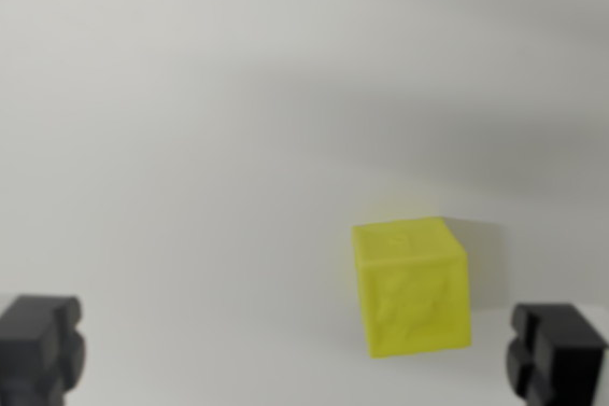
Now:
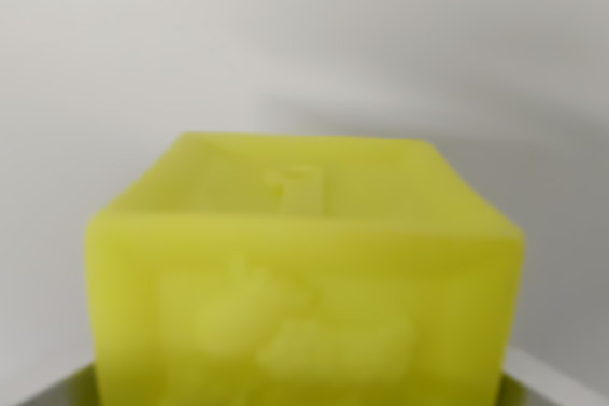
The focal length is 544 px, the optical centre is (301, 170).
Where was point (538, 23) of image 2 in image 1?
[515, 167]
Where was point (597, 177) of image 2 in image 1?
[563, 238]
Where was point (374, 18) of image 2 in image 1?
[428, 178]
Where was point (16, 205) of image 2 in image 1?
[250, 299]
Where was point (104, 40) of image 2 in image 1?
[290, 210]
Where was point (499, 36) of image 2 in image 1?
[495, 176]
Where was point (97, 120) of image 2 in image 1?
[289, 250]
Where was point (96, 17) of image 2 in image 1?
[285, 200]
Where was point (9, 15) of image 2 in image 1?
[242, 206]
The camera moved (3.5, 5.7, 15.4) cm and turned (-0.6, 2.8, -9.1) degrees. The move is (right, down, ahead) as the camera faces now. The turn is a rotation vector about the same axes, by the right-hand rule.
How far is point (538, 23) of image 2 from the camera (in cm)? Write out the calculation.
Same point in image 1: (515, 167)
Lens distortion: small
Without the rotation = (515, 167) rotated by (0.6, -2.8, 9.1) degrees = (483, 193)
Disparity in y = 193 - 23 = 170 px
Pixels from centre = 193 - 170 = 23 px
Depth = (focal length × move down - pixels from centre × move ahead) / disparity = (544 × 5.7 - 23 × 15.4) / 170 = (3100.8 - 354.2) / 170 = 2746.6 / 170 = 16.2 cm
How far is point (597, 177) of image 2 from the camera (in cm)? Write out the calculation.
Same point in image 1: (563, 238)
Lens distortion: small
Without the rotation = (563, 238) rotated by (0.6, -2.8, 9.1) degrees = (518, 268)
Disparity in y = 268 - 177 = 91 px
Pixels from centre = 268 - 170 = 98 px
Depth = (focal length × move down - pixels from centre × move ahead) / disparity = (544 × 5.7 - 98 × 15.4) / 91 = (3100.8 - 1509.2) / 91 = 1591.6 / 91 = 17.5 cm
